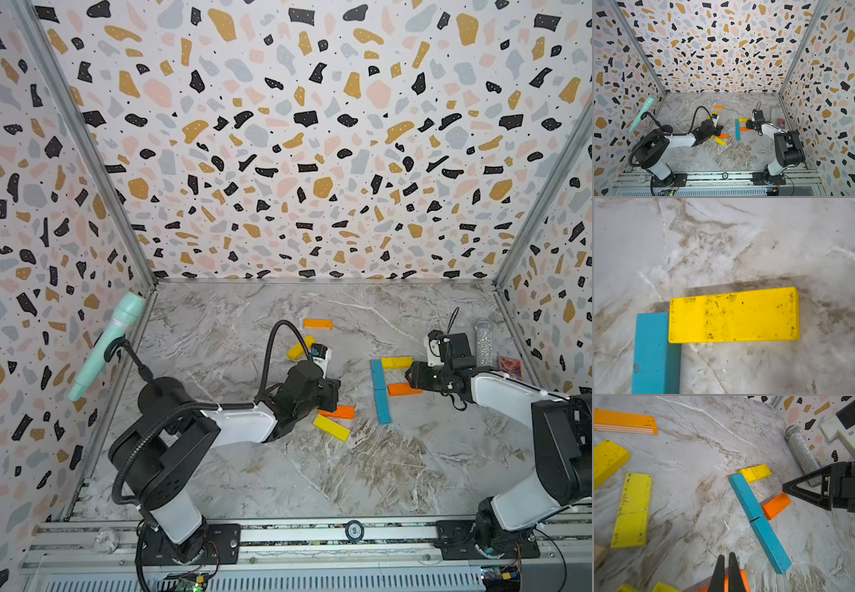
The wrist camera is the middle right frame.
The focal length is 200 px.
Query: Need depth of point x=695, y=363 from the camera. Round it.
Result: 15 centimeters
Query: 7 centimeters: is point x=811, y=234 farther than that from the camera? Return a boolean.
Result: true
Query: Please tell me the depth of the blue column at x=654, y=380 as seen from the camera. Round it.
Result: 14 centimeters
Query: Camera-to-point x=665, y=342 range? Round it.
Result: 15 centimeters
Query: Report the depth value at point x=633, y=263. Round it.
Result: 20 centimeters
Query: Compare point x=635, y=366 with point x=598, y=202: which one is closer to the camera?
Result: point x=635, y=366
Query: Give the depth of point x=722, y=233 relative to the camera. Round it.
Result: 16 centimeters
